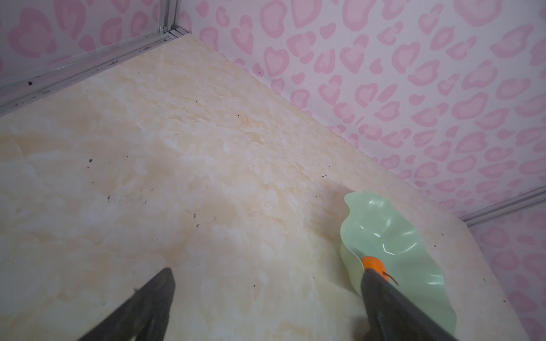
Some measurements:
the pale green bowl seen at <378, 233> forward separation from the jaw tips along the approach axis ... 23.0 cm
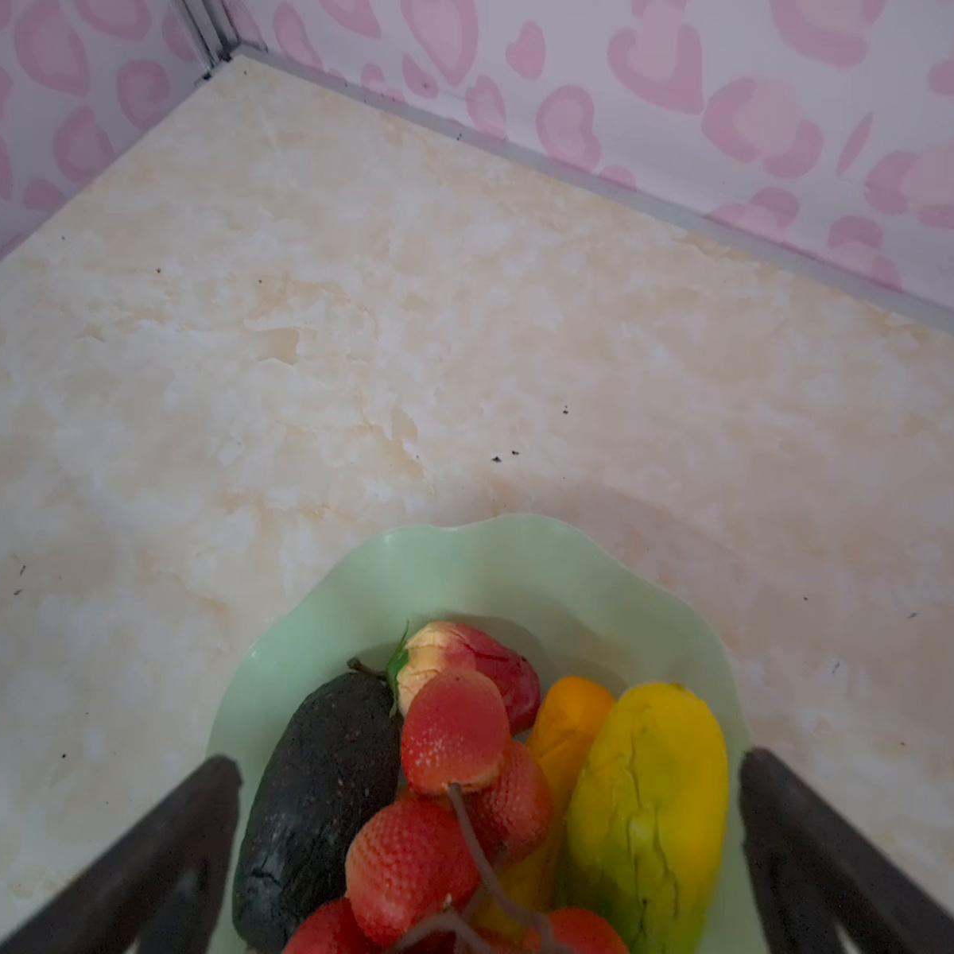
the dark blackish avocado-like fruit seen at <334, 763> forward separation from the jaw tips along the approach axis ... 7.1 cm
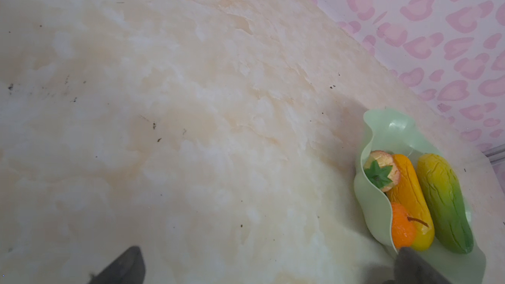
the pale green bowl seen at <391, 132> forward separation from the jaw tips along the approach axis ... 27.0 cm
